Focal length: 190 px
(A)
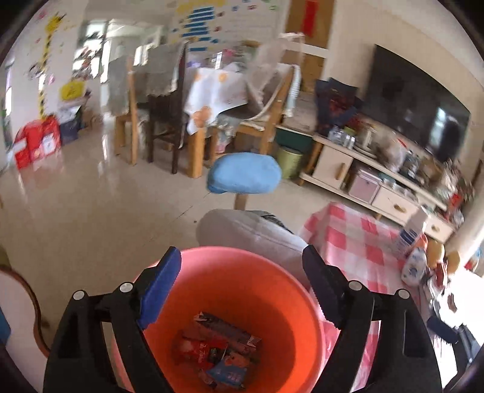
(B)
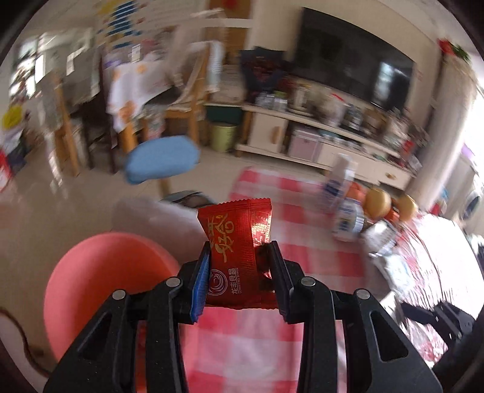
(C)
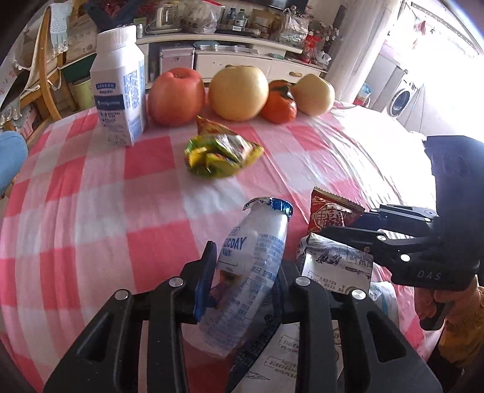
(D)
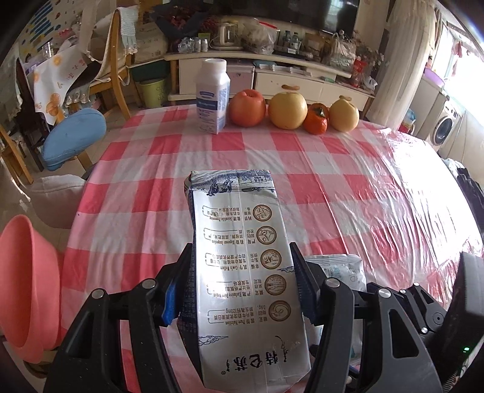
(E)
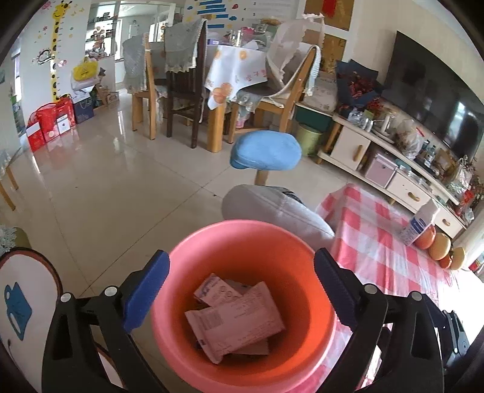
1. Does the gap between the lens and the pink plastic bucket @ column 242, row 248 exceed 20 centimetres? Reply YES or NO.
YES.
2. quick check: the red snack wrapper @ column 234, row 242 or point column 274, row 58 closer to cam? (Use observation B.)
The red snack wrapper @ column 234, row 242.
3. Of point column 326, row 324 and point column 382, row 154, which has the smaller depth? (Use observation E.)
Point column 326, row 324.
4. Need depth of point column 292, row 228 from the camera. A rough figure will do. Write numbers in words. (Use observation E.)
Thirty-three centimetres.
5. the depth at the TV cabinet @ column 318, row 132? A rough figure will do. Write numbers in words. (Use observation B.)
One hundred thirty-one centimetres.
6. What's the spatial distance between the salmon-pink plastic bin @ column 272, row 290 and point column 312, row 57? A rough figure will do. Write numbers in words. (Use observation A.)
One hundred seventy-three centimetres.
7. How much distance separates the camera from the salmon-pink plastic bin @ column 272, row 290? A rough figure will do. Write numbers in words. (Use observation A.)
Twenty-one centimetres.
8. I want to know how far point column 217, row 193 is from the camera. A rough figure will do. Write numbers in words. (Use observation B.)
One hundred thirteen centimetres.
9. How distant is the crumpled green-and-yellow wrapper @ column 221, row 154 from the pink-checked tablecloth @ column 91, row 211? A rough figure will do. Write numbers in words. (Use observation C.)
Thirteen centimetres.
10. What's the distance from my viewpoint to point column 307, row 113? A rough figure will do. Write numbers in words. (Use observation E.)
One hundred thirty-one centimetres.
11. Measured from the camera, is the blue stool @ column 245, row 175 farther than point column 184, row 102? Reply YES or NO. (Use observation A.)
NO.
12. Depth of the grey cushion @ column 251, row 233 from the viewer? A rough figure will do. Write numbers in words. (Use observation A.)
Thirty-two centimetres.
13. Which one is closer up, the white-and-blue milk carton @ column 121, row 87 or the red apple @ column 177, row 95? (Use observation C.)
The white-and-blue milk carton.
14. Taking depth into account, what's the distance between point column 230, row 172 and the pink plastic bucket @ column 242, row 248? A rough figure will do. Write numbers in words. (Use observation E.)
Ninety-five centimetres.
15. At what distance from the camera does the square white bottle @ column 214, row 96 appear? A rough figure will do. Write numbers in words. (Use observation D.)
Twenty-six centimetres.
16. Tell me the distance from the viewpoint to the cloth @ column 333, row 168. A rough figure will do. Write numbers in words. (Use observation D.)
Thirty centimetres.
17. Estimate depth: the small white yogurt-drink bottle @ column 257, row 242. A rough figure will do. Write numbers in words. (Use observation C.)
Eight centimetres.
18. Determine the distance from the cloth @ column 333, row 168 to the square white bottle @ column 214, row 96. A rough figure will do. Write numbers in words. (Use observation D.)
Twenty-four centimetres.
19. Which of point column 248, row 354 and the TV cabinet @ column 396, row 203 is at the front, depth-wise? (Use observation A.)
Point column 248, row 354.
